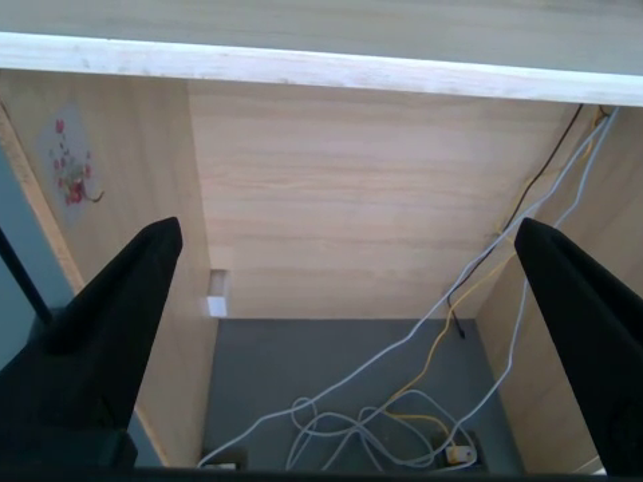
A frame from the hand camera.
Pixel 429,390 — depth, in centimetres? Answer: Approximately 112.9cm.
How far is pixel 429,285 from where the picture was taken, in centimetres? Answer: 116.5cm, roughly.
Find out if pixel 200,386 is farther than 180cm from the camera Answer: no
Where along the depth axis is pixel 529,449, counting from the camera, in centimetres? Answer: About 102.6cm.
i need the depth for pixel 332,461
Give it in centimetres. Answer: Estimated at 101.3cm.
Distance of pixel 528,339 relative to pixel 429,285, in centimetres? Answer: 26.7cm or so.
